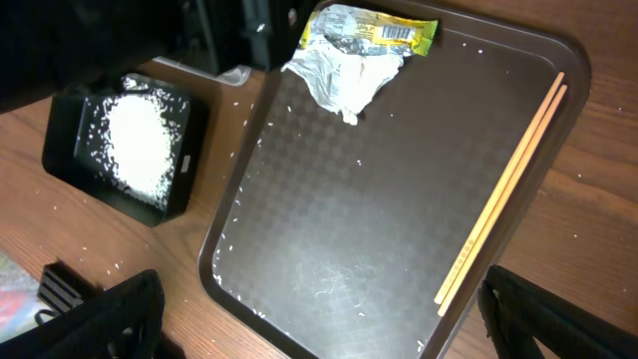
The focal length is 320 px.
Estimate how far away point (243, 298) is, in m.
0.413
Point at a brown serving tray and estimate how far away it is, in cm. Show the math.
Pixel: (353, 202)
Edges: (257, 103), (505, 241)
Size in the image = √((505 - 257)² + (241 - 103)²) = 284 px
Real size ≈ 30.8 cm
Depth = focal length × real size / size in the image = 320 × 30.8 / 284 = 34.7 cm
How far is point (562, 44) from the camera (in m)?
0.280
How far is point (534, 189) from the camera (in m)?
0.294
